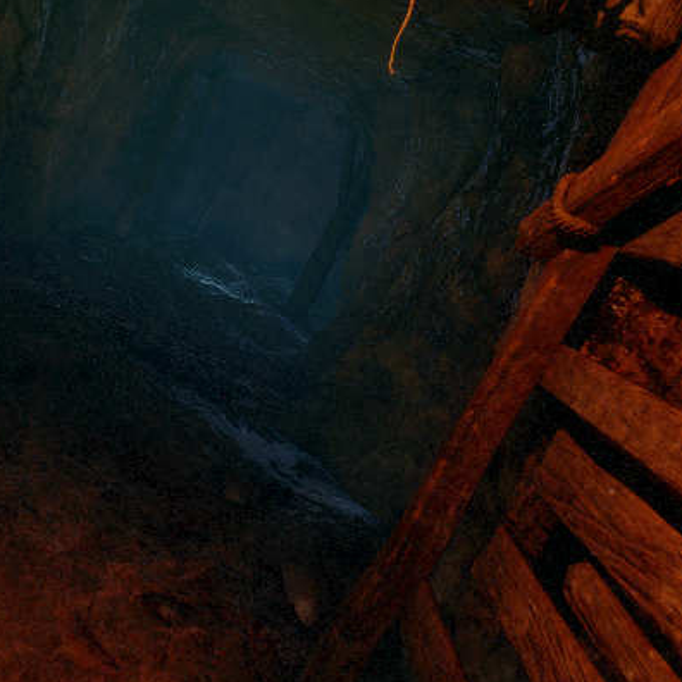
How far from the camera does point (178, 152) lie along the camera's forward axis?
13411mm

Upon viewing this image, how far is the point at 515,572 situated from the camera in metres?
2.36

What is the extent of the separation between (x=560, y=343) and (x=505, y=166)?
9.68ft

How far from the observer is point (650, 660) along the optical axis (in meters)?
1.74

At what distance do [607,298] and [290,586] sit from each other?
2.76 meters

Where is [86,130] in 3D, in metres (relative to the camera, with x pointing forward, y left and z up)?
(8.71, 4.38, 3.65)

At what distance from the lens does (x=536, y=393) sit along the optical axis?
3.39m

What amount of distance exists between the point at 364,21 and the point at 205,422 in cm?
497

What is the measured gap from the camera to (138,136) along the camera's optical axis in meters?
11.5

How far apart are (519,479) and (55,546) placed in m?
2.67

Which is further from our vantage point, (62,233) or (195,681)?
(62,233)

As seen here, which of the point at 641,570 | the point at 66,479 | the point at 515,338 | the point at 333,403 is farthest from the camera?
the point at 333,403

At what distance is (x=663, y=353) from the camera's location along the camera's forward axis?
268 cm

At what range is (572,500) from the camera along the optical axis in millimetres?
2243

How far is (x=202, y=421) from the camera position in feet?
17.7

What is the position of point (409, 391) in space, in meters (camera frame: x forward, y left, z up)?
(5.56, -0.62, -0.46)

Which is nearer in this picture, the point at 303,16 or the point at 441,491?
the point at 441,491

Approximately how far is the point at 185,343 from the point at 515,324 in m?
4.96

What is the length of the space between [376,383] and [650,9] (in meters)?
4.18

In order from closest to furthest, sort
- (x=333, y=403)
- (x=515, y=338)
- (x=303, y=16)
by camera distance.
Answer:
(x=515, y=338)
(x=333, y=403)
(x=303, y=16)

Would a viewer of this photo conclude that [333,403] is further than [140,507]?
Yes

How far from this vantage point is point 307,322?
11.8 m

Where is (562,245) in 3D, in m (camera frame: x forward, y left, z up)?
(2.60, -0.97, 0.44)
